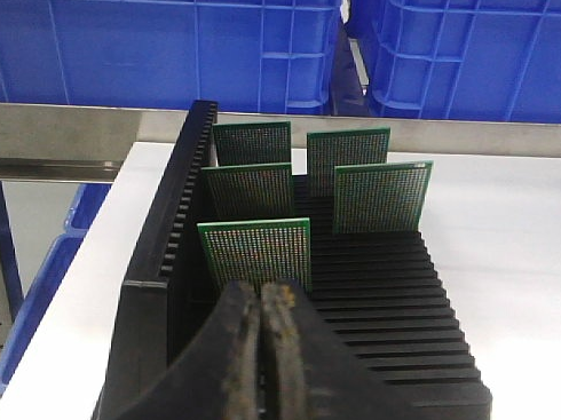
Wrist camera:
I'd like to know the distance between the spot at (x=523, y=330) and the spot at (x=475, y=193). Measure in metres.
0.188 metres

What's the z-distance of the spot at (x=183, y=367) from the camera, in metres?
0.082 metres

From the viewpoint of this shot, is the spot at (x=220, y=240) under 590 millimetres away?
Yes

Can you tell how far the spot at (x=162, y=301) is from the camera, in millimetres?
249 millimetres

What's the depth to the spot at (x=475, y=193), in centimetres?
53.8 centimetres

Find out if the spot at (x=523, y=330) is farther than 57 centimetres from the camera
No

